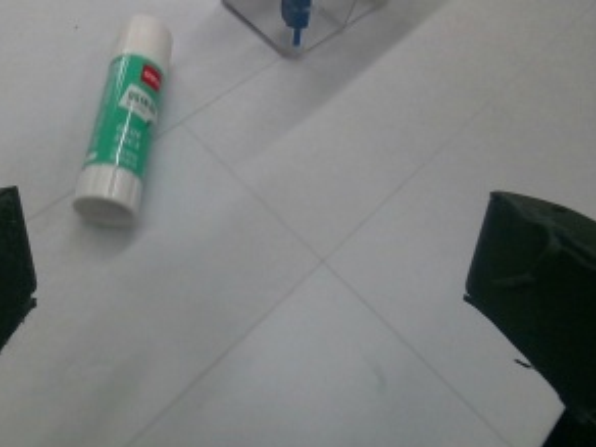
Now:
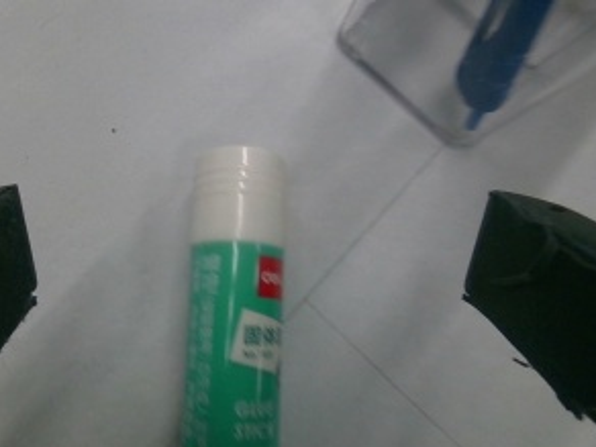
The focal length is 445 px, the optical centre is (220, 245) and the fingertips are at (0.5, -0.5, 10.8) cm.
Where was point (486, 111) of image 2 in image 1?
[300, 28]
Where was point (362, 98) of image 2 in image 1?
[232, 28]
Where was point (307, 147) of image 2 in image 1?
[194, 47]
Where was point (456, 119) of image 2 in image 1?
[289, 41]
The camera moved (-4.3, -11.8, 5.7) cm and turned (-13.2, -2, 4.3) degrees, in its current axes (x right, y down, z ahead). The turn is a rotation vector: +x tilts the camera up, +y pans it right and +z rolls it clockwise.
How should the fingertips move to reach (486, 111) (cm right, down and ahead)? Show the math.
In image 1: (300, 28)
Lens distortion: small
With the camera's turn undone = (300, 28) rotated by (13.2, 2, -4.3) degrees = (307, -128)
Disparity in y = -128 - 111 = -239 px
Pixels from centre = -128 - 245 = -373 px
Depth = (focal length * move down - pixels from centre * move ahead) / disparity = (445 * (-11.8) - (-373) * 5.7) / (-239) = (-5251 - (-2126.1)) / (-239) = -3124.9 / (-239) = 13.1 cm
Right of the camera = (x - centre x) * depth / focal length = (486 - 220) * 13.1 / 445 = 7.8 cm
Down from the camera = (y - centre y) * depth / focal length = (111 - 245) * 13.1 / 445 = -3.9 cm
From the fingertips = (right, down, depth) - fingertips = (7.8, -3.9, 13.1) - (0.5, -0.5, 10.8) = (7.3, -3.4, 2.3) cm
Between the fingers? no
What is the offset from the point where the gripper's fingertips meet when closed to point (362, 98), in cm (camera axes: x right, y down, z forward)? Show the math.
In image 1: (232, 28)
Lens distortion: small
With the camera's turn undone = (232, 28) rotated by (13.2, 2, -4.3) degrees = (228, -119)
Disparity in y = -119 - 98 = -217 px
Pixels from centre = -119 - 245 = -364 px
Depth = (focal length * move down - pixels from centre * move ahead) / disparity = (445 * (-11.8) - (-364) * 5.7) / (-217) = (-5251 - (-2074.8)) / (-217) = -3176.2 / (-217) = 14.6 cm
Right of the camera = (x - centre x) * depth / focal length = (362 - 220) * 14.6 / 445 = 4.7 cm
Down from the camera = (y - centre y) * depth / focal length = (98 - 245) * 14.6 / 445 = -4.8 cm
From the fingertips = (right, down, depth) - fingertips = (4.7, -4.8, 14.6) - (0.5, -0.5, 10.8) = (4.2, -4.3, 3.8) cm
Between the fingers? no
